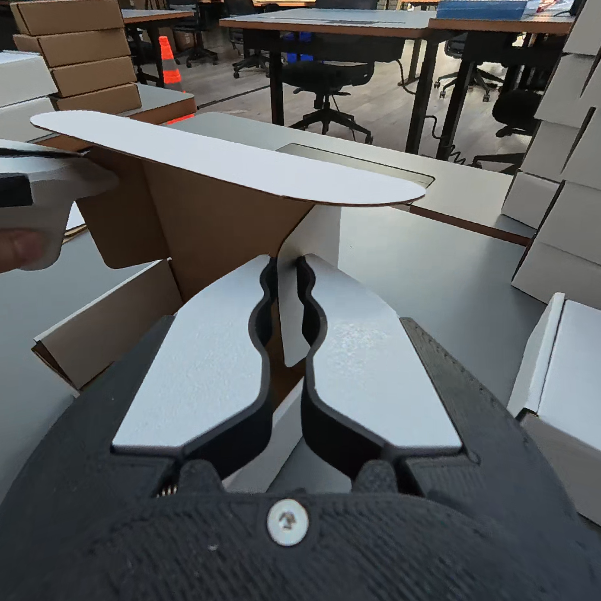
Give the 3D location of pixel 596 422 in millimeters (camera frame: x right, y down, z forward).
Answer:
(138, 56, 173)

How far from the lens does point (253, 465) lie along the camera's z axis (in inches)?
6.69

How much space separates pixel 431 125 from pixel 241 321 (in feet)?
10.707

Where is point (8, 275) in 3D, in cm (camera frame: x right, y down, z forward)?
(-29.3, -2.7, 33.6)

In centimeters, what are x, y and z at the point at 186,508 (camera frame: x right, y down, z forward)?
(-1.7, 3.0, 5.3)

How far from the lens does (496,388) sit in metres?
0.249

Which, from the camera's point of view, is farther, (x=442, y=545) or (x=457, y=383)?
(x=457, y=383)

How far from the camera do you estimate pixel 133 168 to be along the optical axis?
0.675 ft

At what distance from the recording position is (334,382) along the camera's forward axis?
7.8 cm

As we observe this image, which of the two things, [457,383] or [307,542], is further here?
[457,383]

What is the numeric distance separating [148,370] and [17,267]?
151 mm

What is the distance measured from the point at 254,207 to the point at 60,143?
0.581 meters

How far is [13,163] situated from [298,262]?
0.150 metres

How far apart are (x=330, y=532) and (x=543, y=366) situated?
19.3 centimetres

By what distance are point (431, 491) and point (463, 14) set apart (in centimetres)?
172.3

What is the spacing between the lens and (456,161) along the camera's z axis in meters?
2.252

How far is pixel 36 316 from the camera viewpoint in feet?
0.970

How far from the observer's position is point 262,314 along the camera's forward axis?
99 mm

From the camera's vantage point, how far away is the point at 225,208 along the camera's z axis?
182 millimetres

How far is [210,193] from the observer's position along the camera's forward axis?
183 mm
